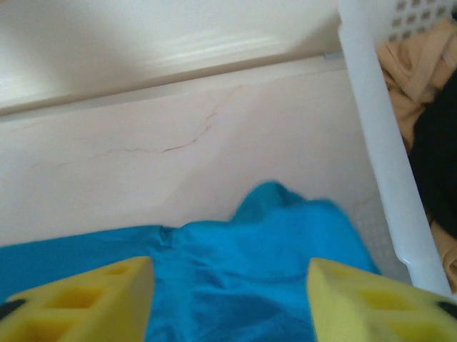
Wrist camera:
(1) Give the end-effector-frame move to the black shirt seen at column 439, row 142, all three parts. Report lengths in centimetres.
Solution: right: 14.7 / up: 0.2 / forward: 11.6
